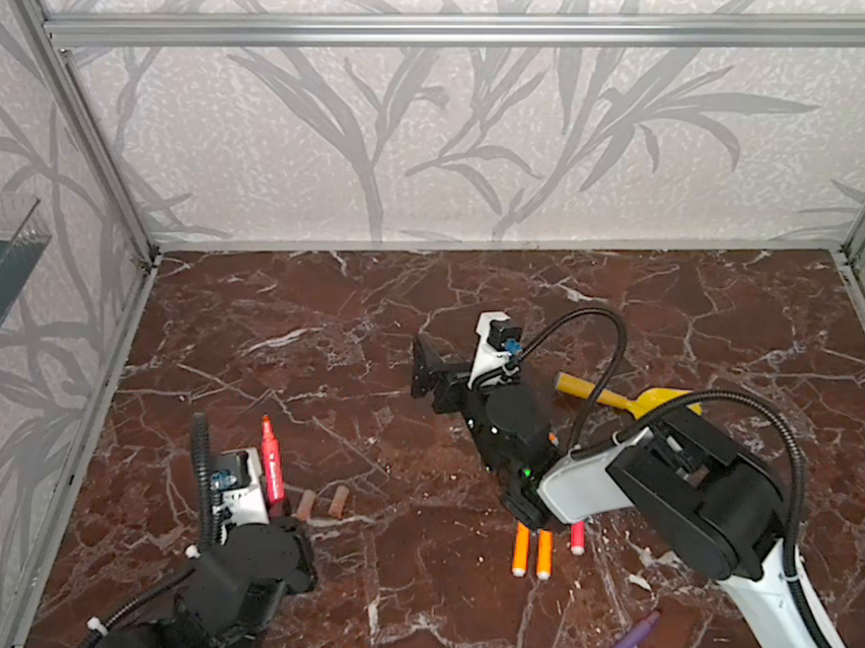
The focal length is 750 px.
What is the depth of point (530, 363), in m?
1.096
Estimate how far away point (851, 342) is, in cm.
112.8
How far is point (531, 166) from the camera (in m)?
1.167
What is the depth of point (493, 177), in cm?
118.6
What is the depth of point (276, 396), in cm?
105.3
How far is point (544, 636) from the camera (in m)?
0.850
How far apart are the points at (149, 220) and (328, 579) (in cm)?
68.3
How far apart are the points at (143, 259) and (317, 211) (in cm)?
31.4
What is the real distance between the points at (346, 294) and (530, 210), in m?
0.332
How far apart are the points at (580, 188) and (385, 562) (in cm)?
64.8
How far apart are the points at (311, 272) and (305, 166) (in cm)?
17.0
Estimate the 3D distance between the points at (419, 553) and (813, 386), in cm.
60.6
